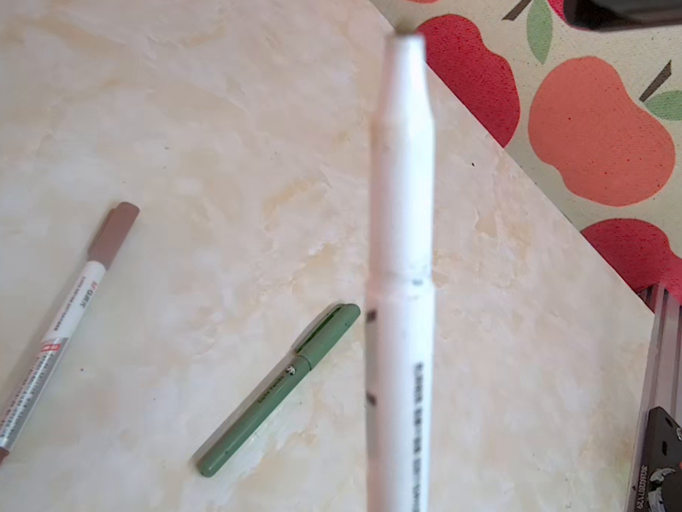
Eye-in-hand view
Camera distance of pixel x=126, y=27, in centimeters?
39.0

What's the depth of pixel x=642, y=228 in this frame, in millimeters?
596

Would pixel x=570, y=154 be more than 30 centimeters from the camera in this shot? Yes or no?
Yes.

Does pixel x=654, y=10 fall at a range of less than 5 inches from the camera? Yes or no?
Yes.

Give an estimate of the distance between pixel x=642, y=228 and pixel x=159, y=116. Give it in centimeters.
56.5

